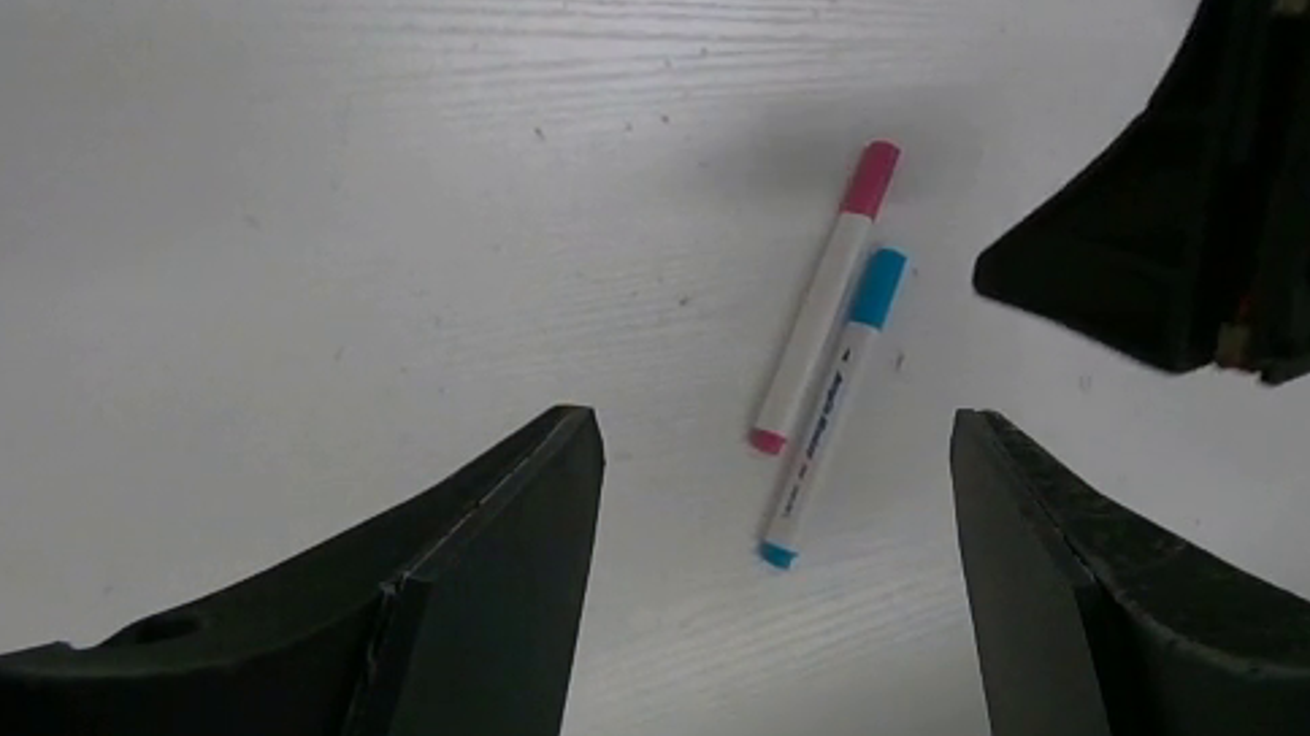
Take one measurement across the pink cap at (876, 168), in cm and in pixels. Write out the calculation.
Physical size: about 2.9 cm
Edge pixels: (858, 212), (887, 142)
Size in the image = sqrt((887 - 858)^2 + (212 - 142)^2) = 76 px
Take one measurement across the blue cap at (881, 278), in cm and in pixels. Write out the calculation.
Physical size: about 3.0 cm
Edge pixels: (864, 323), (893, 250)
Size in the image = sqrt((893 - 864)^2 + (323 - 250)^2) = 79 px
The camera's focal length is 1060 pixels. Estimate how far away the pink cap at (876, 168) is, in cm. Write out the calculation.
Depth = focal length * physical size / size in the image = 1060 * 2.9 / 76 = 40.4 cm
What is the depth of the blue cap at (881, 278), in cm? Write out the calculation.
Depth = focal length * physical size / size in the image = 1060 * 3.0 / 79 = 40.3 cm
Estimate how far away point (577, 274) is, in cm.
35.2
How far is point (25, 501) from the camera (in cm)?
28.5
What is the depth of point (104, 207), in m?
0.294
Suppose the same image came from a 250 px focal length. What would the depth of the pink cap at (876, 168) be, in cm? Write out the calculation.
Depth = focal length * physical size / size in the image = 250 * 2.9 / 76 = 9.5 cm
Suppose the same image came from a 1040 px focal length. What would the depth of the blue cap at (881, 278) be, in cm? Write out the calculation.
Depth = focal length * physical size / size in the image = 1040 * 3.0 / 79 = 39.5 cm
